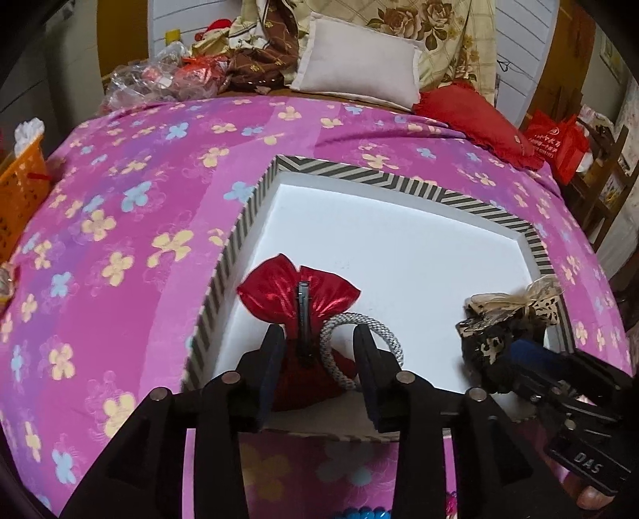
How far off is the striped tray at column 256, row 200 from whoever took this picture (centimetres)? 18.8 centimetres
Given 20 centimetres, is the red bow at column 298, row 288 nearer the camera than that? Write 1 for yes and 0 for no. 1
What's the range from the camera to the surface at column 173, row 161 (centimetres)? 26.7 centimetres
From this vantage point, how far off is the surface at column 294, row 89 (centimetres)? 58.6 centimetres
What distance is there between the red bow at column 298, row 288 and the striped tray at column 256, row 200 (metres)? 0.083 metres
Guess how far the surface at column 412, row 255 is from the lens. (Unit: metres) 0.213 metres
